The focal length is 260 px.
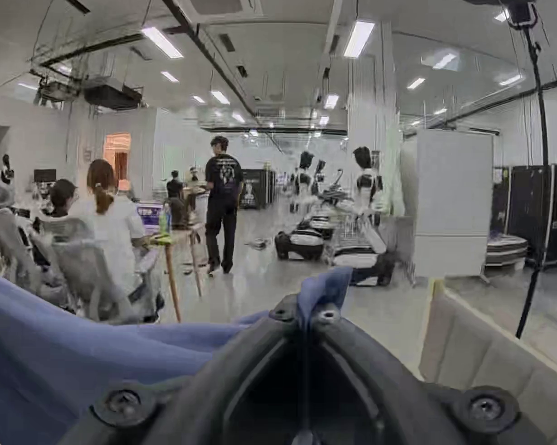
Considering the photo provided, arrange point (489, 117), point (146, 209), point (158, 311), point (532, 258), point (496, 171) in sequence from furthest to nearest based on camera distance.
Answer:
1. point (489, 117)
2. point (496, 171)
3. point (532, 258)
4. point (146, 209)
5. point (158, 311)

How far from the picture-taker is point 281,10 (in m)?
4.45

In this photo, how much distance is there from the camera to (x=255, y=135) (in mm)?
7608

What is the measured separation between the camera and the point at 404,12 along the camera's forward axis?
153.08 inches

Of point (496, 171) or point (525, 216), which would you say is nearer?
point (525, 216)

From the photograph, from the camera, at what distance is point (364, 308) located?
2.26 metres

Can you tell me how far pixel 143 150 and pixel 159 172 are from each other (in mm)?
753

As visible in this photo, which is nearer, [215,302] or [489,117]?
[215,302]

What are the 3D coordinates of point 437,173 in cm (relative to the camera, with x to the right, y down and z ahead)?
(172.1, -49.5, 240.5)

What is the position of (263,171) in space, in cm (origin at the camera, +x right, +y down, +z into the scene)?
(-44.0, -146.3, 736.7)

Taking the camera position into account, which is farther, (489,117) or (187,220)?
(489,117)

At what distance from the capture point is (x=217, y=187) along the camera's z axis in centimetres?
294.5

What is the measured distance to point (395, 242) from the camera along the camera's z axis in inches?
127.81

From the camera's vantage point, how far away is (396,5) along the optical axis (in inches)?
146.50

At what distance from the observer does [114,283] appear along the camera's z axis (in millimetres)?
1141

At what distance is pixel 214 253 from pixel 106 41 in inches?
180.08

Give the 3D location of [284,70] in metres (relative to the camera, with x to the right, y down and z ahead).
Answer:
(0.089, -4.731, 7.108)

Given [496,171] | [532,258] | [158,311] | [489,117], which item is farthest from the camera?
[489,117]

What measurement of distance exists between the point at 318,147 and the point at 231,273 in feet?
17.41

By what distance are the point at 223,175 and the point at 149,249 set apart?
1597 mm

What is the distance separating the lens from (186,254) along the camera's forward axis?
144.81 inches

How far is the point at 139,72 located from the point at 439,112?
895.6 cm

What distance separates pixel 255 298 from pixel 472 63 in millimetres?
7952
